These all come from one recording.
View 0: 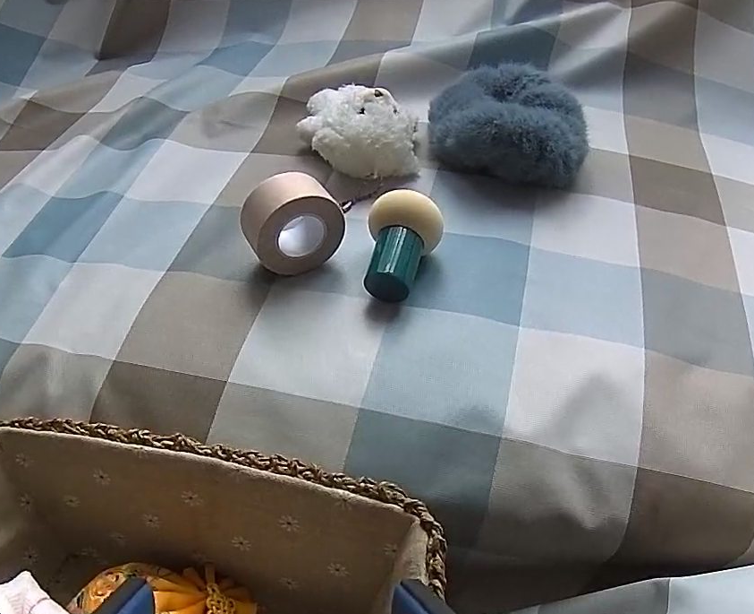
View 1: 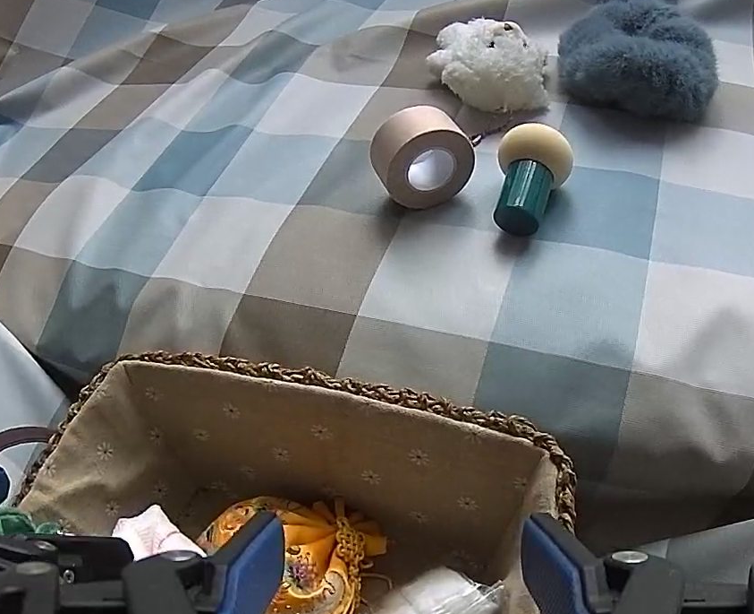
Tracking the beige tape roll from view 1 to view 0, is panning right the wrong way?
Yes
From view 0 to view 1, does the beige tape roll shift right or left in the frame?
Right
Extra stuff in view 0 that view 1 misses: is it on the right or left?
Right
